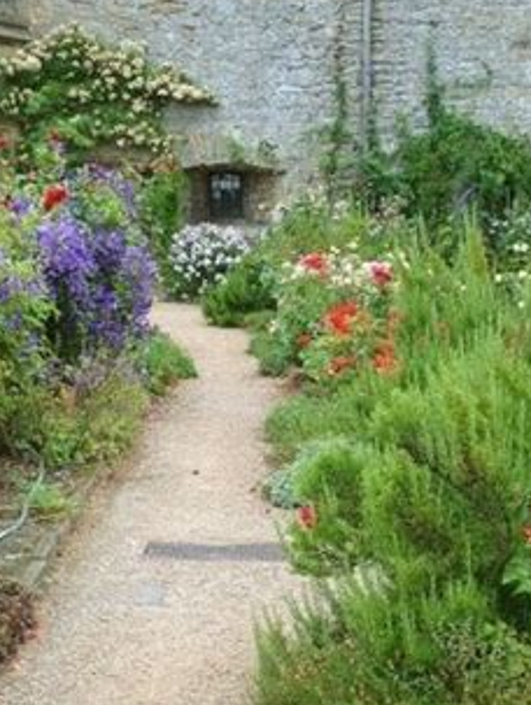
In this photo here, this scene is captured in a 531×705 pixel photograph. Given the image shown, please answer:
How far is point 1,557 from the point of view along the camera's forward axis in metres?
6.38

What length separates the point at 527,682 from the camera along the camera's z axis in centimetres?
397

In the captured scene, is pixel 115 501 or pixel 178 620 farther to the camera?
pixel 115 501

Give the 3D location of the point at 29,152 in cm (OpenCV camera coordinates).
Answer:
(-293, -249, 1849)

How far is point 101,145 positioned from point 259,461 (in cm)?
1103

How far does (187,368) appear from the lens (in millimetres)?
12142

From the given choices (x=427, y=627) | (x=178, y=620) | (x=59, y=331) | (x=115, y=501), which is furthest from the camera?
(x=59, y=331)

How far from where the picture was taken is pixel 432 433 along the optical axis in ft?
15.1

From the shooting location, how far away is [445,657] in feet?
13.8

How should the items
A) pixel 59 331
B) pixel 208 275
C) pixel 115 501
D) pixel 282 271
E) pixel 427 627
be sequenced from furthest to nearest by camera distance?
1. pixel 208 275
2. pixel 282 271
3. pixel 59 331
4. pixel 115 501
5. pixel 427 627

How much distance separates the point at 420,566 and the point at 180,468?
4.48m

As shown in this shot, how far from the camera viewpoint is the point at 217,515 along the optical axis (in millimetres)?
7708

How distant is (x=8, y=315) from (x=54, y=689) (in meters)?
3.30

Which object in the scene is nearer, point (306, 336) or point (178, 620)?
point (178, 620)

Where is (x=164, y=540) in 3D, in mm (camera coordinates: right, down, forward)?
(-479, 888, 7142)

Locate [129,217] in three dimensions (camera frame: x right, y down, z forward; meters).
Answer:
(-1.03, -1.02, 11.30)

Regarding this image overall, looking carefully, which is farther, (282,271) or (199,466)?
(282,271)

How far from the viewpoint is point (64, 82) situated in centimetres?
1890

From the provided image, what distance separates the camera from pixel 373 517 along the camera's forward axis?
14.9 ft

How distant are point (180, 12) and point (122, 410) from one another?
1090 centimetres

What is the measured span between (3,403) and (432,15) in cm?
1313

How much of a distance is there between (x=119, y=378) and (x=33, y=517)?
3.36 meters

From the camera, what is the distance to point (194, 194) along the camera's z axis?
19899 mm
